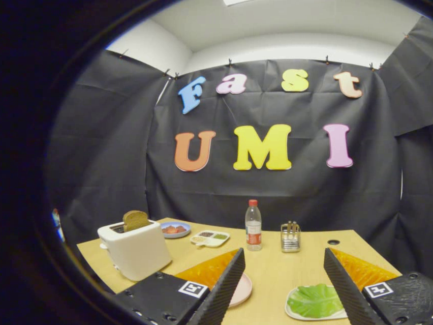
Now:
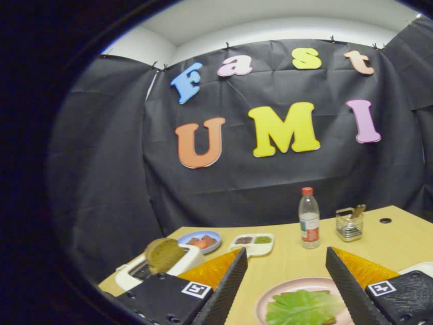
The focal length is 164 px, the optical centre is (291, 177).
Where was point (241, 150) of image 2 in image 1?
[224, 162]
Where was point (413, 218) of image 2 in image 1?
[360, 244]
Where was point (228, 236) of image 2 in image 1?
[197, 230]
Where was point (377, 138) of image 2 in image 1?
[348, 163]
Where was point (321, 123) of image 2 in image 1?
[296, 145]
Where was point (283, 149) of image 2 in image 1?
[258, 165]
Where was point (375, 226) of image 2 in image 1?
[322, 245]
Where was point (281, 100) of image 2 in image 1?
[263, 121]
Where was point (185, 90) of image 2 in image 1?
[188, 101]
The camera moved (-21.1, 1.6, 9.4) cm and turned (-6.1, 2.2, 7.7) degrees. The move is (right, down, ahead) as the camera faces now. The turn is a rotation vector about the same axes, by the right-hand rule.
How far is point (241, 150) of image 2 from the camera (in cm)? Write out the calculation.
Match in image 1: (224, 162)
Lens distortion: too large to triangulate
Depth by eye ≈ 85.5 cm
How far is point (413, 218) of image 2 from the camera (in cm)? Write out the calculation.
Match in image 1: (360, 244)
Lens distortion: too large to triangulate
Depth by eye ≈ 53.0 cm
